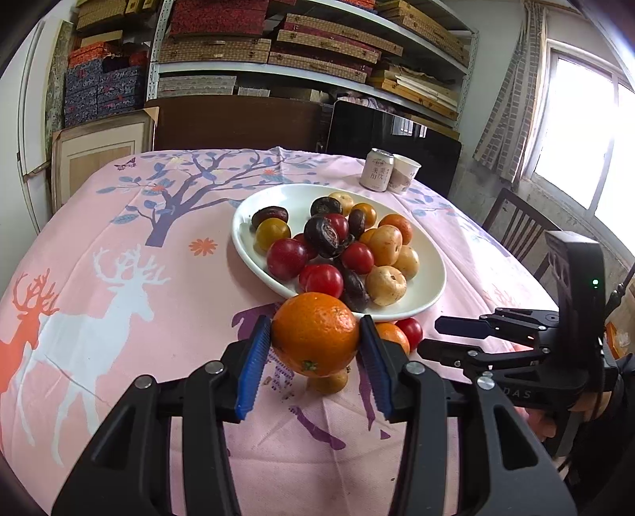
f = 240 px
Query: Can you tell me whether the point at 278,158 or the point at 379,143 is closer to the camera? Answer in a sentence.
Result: Out of the point at 278,158 and the point at 379,143, closest to the camera is the point at 278,158.
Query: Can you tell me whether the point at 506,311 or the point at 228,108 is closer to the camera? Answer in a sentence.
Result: Out of the point at 506,311 and the point at 228,108, closest to the camera is the point at 506,311.
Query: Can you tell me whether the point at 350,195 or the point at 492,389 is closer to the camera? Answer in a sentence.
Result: Out of the point at 350,195 and the point at 492,389, closest to the camera is the point at 492,389.
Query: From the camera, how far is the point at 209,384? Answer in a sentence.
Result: The depth of the point at 209,384 is 6.5 centimeters.
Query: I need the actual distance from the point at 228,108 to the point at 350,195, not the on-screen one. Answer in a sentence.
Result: The segment joining the point at 228,108 and the point at 350,195 has a length of 96.3 centimeters.
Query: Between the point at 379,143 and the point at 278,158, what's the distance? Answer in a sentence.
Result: As the crow flies, the point at 379,143 to the point at 278,158 is 87.3 centimeters.
